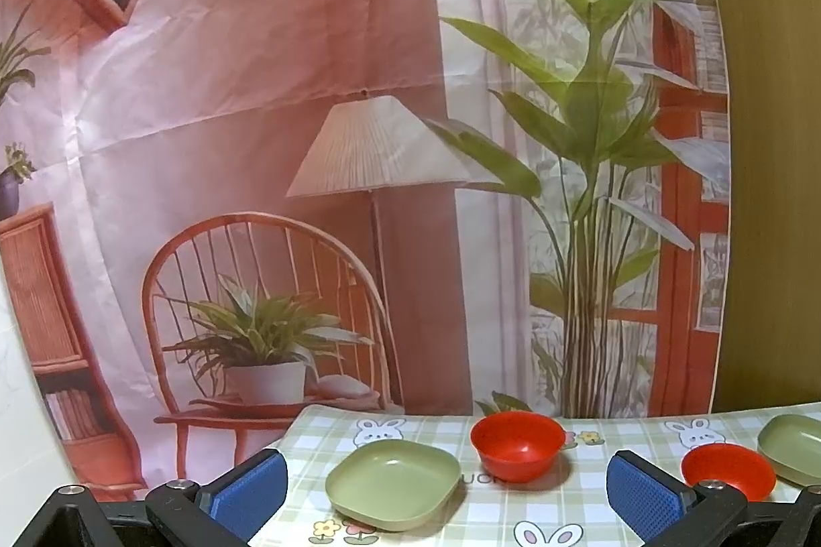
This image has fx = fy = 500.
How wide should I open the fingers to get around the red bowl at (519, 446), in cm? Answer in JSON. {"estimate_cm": 11.1}
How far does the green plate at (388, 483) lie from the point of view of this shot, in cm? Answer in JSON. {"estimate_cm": 60.5}
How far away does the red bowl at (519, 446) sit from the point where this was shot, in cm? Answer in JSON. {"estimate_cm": 66.3}
